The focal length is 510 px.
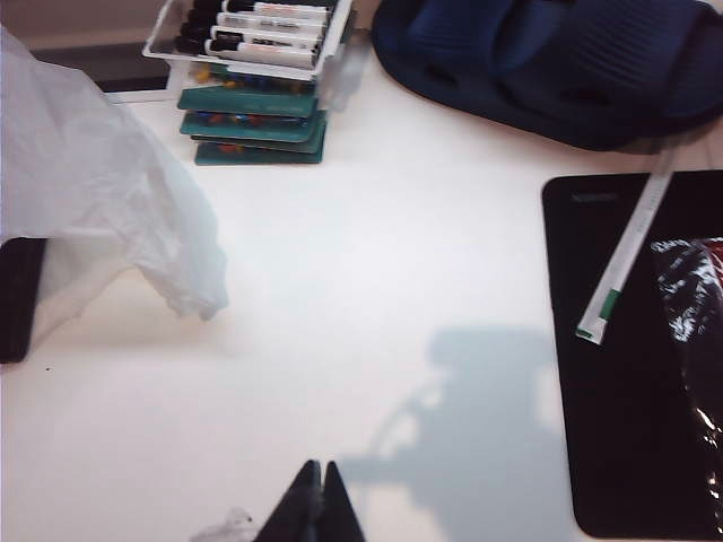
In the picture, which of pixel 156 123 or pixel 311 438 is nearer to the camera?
pixel 311 438

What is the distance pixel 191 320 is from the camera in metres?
0.455

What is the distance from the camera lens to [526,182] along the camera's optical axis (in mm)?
459

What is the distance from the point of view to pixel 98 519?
15.97 inches

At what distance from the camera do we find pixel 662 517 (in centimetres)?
35.5

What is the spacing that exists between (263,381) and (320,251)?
0.402 ft

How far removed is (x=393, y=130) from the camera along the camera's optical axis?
0.496 meters

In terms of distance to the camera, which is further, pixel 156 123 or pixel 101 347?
pixel 156 123

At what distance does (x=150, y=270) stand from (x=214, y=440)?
150mm

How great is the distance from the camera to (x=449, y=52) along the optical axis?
0.453 m

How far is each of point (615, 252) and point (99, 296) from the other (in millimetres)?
452

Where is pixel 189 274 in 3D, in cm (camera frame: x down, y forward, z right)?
(0.4, 38.1, -13.2)

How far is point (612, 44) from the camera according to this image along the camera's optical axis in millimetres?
380

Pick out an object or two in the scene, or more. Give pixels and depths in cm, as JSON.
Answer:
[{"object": "black mat", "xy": [633, 373], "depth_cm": 38.9}]

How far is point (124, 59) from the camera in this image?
572 millimetres

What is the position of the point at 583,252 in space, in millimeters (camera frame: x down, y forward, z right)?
(-14, 425, 178)

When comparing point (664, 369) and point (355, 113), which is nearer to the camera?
point (664, 369)

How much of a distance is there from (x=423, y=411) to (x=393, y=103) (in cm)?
29.5
